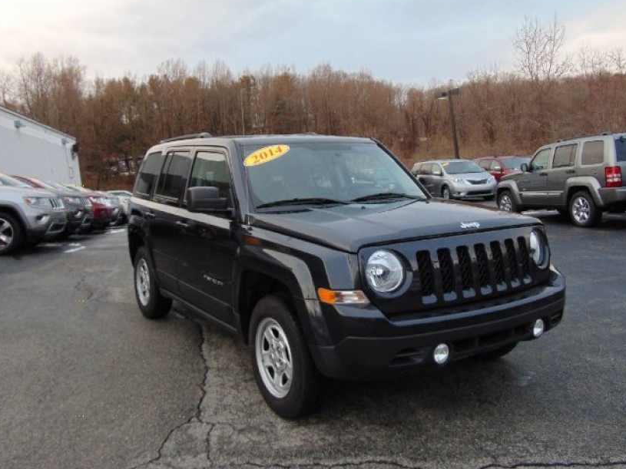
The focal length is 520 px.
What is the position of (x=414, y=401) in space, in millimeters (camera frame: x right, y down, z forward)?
(662, 1089, 3430)

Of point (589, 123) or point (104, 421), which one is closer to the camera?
point (104, 421)

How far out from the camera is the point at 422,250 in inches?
115

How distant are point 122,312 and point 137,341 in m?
1.20

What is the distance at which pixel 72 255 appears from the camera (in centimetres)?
1032

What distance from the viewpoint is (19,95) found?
5412 cm

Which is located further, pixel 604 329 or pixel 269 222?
pixel 604 329

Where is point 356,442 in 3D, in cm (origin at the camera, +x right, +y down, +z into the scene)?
(24, 117, 296)

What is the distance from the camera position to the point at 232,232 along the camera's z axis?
367 cm

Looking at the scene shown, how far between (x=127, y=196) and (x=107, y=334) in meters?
21.2

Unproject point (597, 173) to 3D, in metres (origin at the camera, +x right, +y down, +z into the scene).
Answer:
(5.67, -1.23, 10.27)

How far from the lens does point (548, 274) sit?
3.47 meters

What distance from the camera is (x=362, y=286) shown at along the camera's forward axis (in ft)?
9.19

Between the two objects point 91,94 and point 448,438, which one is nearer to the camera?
point 448,438

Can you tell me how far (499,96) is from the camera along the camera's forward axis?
51.7m

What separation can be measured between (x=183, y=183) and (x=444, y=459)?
3.12 meters

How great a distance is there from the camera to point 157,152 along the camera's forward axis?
17.9 feet

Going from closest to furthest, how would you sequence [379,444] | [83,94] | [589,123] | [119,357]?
[379,444]
[119,357]
[589,123]
[83,94]

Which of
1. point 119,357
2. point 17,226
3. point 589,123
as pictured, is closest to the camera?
point 119,357

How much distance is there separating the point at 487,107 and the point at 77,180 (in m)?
39.8

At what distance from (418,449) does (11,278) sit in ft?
23.5

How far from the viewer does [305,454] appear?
9.39ft

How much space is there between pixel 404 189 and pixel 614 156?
776 cm
